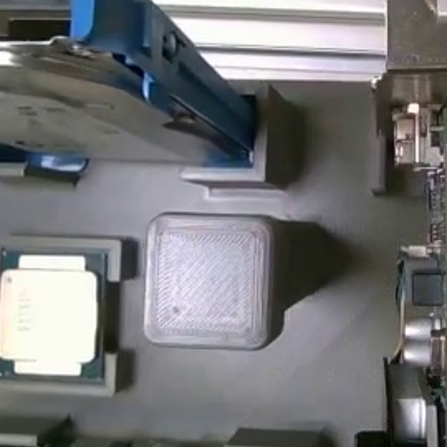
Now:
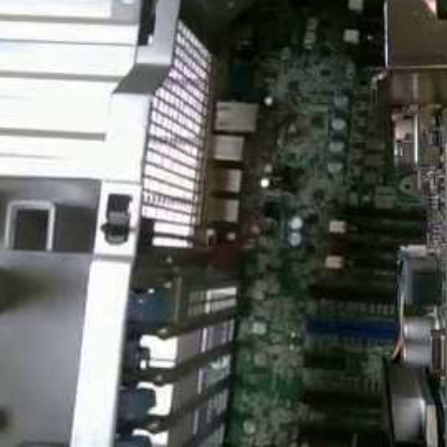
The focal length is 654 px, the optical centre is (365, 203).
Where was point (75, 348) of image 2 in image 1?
hidden
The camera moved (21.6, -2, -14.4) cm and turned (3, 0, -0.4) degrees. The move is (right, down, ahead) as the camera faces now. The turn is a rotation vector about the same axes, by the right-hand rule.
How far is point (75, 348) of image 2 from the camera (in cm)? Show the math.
Same point in image 1: hidden, so can't triangulate
Depth by eye ≈ 41.0 cm
